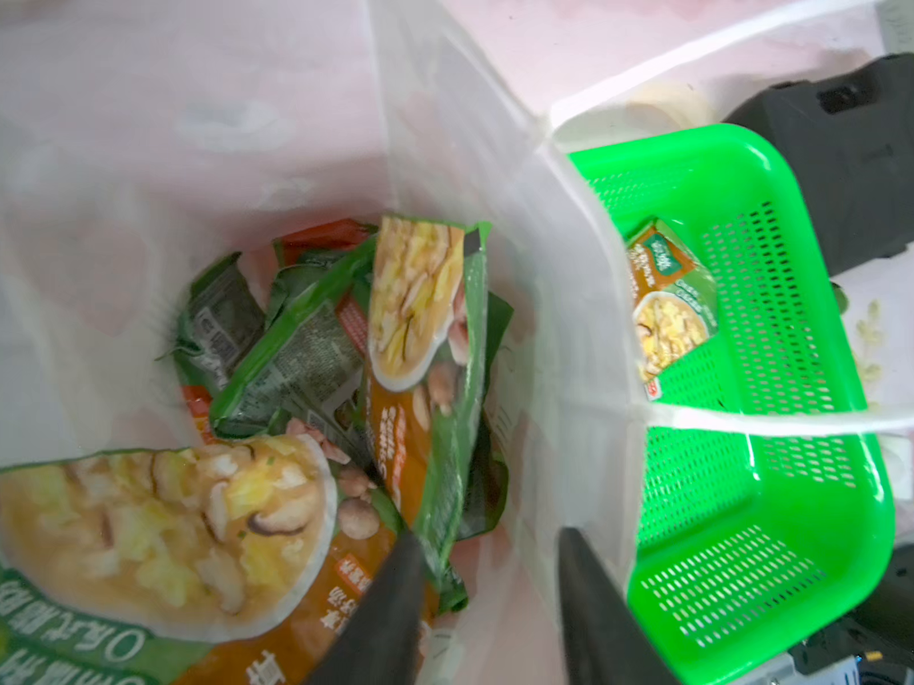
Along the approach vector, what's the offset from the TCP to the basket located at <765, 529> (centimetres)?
approximately 19.2 cm
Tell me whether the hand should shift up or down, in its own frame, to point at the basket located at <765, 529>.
down
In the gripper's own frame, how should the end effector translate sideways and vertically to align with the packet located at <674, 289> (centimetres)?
right 18.9 cm / down 5.2 cm
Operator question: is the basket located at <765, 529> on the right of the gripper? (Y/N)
Y
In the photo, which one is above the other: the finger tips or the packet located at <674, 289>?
the packet located at <674, 289>
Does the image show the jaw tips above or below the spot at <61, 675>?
above
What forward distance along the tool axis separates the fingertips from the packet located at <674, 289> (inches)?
approximately 12.1 in
